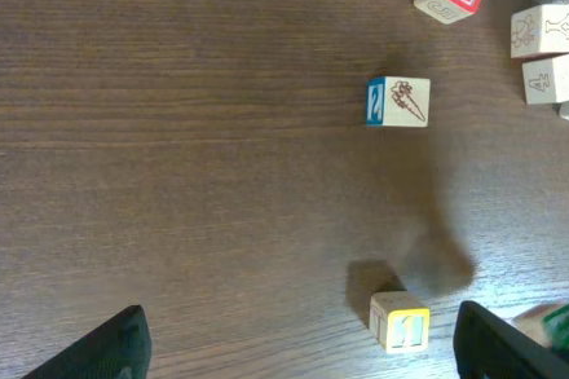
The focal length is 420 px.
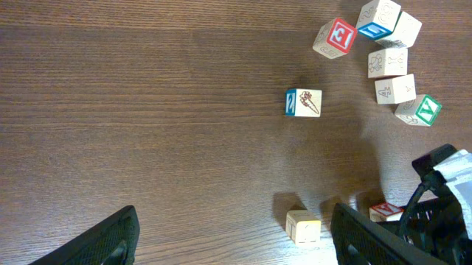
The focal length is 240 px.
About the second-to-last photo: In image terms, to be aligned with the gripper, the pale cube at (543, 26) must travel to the left.
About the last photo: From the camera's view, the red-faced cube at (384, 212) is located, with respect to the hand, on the right.
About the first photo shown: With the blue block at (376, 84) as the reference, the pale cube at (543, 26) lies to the right in the picture.
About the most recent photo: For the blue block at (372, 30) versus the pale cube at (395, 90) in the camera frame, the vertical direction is up.
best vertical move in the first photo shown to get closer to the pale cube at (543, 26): up
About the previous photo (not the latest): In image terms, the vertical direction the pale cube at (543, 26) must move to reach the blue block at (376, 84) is down.
